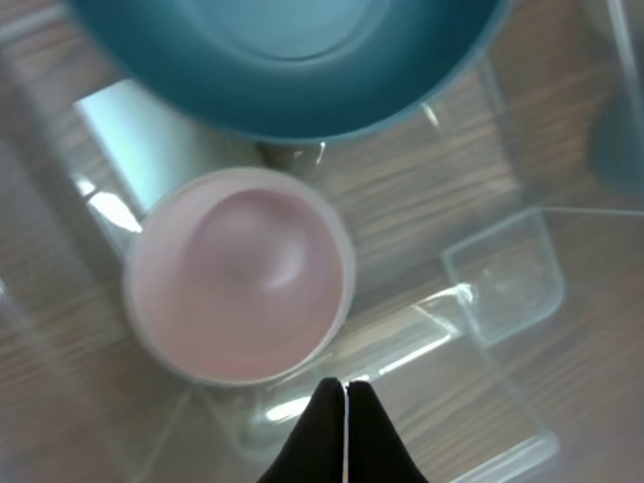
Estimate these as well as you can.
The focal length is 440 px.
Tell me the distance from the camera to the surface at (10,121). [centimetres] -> Somewhere near 23.5 cm.
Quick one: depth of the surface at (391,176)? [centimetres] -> It's 26.4 cm away.
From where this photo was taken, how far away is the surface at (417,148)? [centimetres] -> Roughly 26.2 cm.
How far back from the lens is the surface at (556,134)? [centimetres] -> Estimated at 27.1 cm.
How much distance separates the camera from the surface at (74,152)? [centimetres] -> 24.1 cm, roughly.
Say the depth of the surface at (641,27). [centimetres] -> Somewhere near 26.3 cm.
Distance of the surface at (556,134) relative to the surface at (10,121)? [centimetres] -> Somewhere around 31.5 cm.
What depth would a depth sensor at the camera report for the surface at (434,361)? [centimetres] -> 29.5 cm or so.
